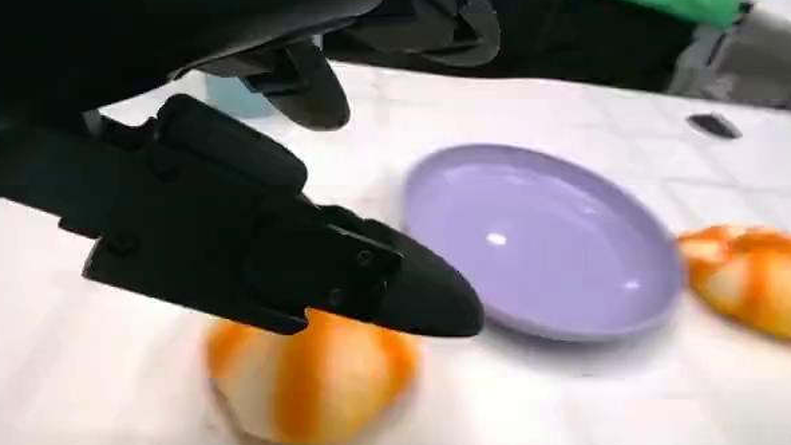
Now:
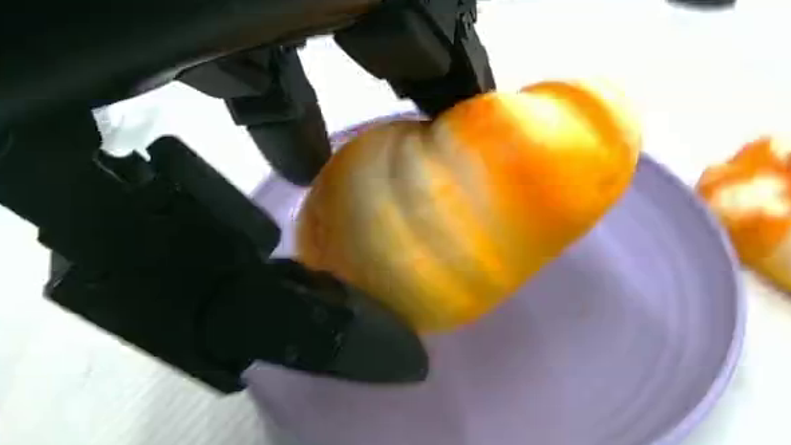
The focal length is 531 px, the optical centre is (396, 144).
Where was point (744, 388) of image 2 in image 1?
[672, 342]
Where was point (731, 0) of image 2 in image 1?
[737, 136]
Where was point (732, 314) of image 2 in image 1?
[676, 296]
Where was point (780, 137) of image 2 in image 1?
[735, 227]
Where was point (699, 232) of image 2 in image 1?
[669, 260]
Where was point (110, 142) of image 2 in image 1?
hidden
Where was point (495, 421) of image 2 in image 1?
[541, 318]
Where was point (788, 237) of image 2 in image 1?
[715, 274]
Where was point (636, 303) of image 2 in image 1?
[625, 288]
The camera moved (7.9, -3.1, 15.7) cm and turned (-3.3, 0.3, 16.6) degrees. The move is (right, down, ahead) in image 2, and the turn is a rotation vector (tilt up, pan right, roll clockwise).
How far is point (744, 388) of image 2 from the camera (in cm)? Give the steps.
Match in image 1: (672, 342)
Lens distortion: small
Corrected for the turn = (672, 342) rotated by (3.3, -0.3, -16.6) degrees = (704, 223)
Parallax in y = 223 - 388 = -165 px
Pixels from centre = 223 - 144 = 79 px
Depth = (focal length * move down - pixels from centre * move ahead) / parallax = (531 * (-3.1) - 79 * 15.7) / (-165) = (-1646.1 - 1240.3) / (-165) = -2886.4 / (-165) = 17.5 cm
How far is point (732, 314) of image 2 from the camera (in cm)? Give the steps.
Match in image 1: (676, 296)
Lens distortion: small
Corrected for the turn = (676, 296) rotated by (3.3, -0.3, -16.6) degrees = (697, 179)
Parallax in y = 179 - 314 = -135 px
Pixels from centre = 179 - 144 = 35 px
Depth = (focal length * move down - pixels from centre * move ahead) / parallax = (531 * (-3.1) - 35 * 15.7) / (-135) = (-1646.1 - 549.5) / (-135) = -2195.6 / (-135) = 16.3 cm
